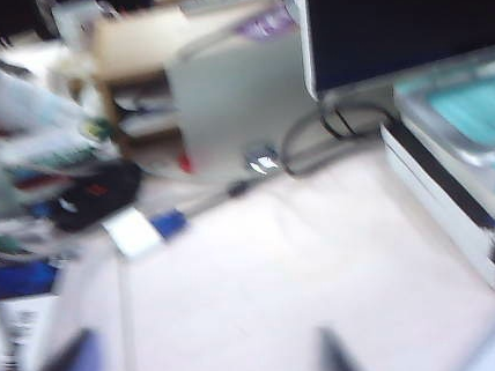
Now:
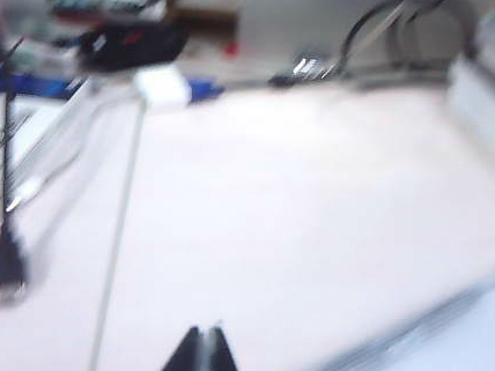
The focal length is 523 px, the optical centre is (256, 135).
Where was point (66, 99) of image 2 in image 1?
[52, 282]
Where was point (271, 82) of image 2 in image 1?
[229, 193]
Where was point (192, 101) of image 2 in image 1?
[164, 238]
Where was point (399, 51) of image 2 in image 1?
[333, 131]
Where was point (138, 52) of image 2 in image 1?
[104, 200]
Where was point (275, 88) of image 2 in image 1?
[235, 196]
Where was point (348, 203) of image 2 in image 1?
[320, 320]
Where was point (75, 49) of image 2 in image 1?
[47, 216]
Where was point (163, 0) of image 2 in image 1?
[112, 135]
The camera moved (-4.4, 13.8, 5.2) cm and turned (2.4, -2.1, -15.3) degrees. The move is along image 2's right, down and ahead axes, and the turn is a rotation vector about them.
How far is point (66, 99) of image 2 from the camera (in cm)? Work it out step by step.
Match in image 1: (52, 282)
Lens distortion: small
With the camera's turn undone = (52, 282) rotated by (-2.4, 2.1, 15.3) degrees = (37, 247)
Disparity in y = 247 − 99 = 148 px
Pixels from centre = 247 − 135 = 112 px
Depth = (focal length × move down − pixels from centre × move ahead) ÷ disparity = (523 × 13.8 − 112 × 5.2) ÷ 148 = (7217.4 − 582.4) ÷ 148 = 6635 ÷ 148 = 44.8 cm
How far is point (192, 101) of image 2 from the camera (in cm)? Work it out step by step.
Match in image 1: (164, 238)
Lens distortion: small
With the camera's turn undone = (164, 238) rotated by (-2.4, 2.1, 15.3) degrees = (156, 234)
Disparity in y = 234 − 101 = 133 px
Pixels from centre = 234 − 135 = 99 px
Depth = (focal length × move down − pixels from centre × move ahead) ÷ disparity = (523 × 13.8 − 99 × 5.2) ÷ 133 = (7217.4 − 514.8) ÷ 133 = 6702.6 ÷ 133 = 50.4 cm
